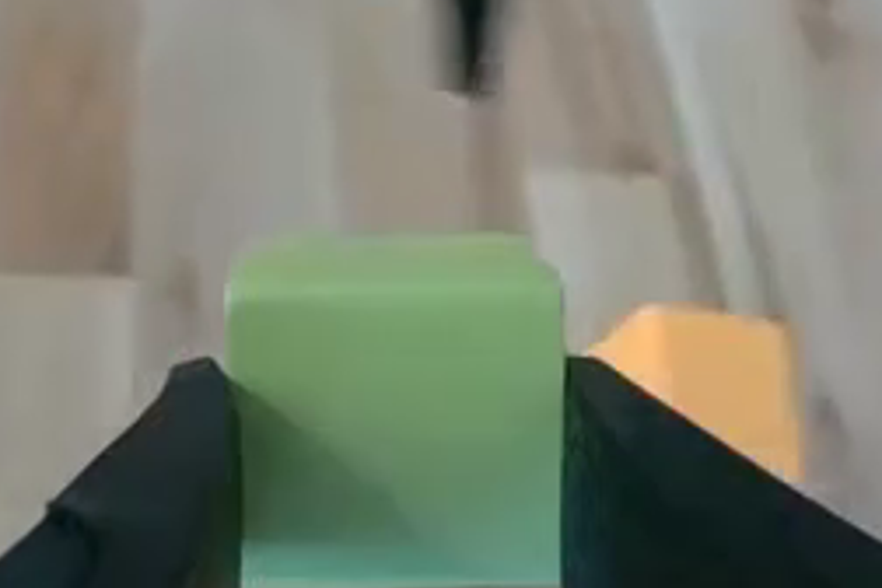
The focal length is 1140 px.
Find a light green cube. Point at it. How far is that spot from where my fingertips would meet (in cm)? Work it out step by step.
Where the fingertips would meet: pixel (392, 425), depth ≈ 11.0 cm
Light green cube: pixel (390, 418), depth ≈ 9.8 cm
Forward = object depth - fingertip depth = 9.8 - 11.0 = -1.2 cm
Right of the fingertips ≈ -0.1 cm
Down from the fingertips ≈ -0.3 cm
Distance = √(forward² + right² + down²) = √((-1.2)² + (-0.1)² + (-0.3)²) = 1.2 cm
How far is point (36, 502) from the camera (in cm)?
20.3
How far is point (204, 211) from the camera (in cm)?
23.8
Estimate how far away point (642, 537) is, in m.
0.08
